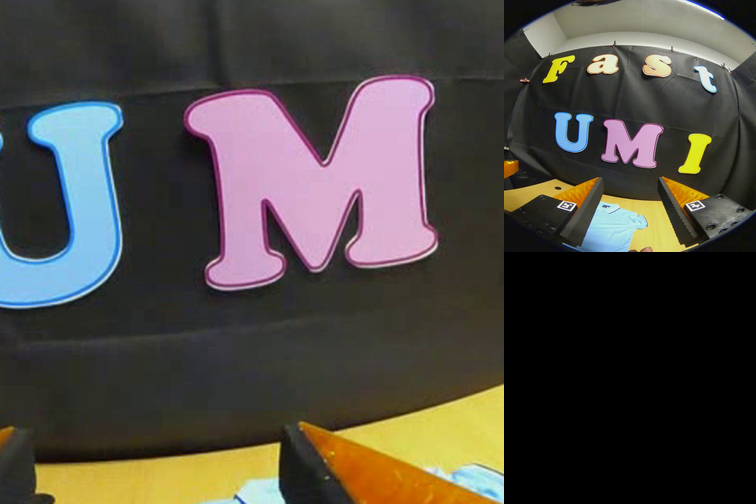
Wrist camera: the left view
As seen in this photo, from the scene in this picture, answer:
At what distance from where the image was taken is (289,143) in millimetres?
675

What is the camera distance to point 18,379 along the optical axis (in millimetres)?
682

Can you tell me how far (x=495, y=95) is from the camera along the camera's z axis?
729mm

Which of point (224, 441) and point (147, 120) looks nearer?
point (147, 120)

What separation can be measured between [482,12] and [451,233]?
16.10 inches

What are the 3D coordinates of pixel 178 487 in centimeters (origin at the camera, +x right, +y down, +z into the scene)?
(-9.4, 41.1, 69.6)

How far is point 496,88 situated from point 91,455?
0.94 metres

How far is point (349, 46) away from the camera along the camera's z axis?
67.0 cm

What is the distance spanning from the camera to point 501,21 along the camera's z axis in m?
0.69

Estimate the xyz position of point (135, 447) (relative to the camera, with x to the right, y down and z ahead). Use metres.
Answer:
(-0.174, 0.368, 0.759)

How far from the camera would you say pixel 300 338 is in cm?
75.7

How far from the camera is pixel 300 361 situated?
765 millimetres

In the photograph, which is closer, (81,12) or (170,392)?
(81,12)

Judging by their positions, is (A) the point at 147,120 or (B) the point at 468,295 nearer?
(A) the point at 147,120

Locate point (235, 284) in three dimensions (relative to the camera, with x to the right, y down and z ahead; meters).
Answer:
(-0.022, 0.051, 0.699)

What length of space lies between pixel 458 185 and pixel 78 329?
61.6 cm

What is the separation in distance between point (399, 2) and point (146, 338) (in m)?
0.68

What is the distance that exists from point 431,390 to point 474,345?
0.11 meters

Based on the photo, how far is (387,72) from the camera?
0.68 m

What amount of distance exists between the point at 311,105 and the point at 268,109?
63mm

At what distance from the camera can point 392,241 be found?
2.413 ft
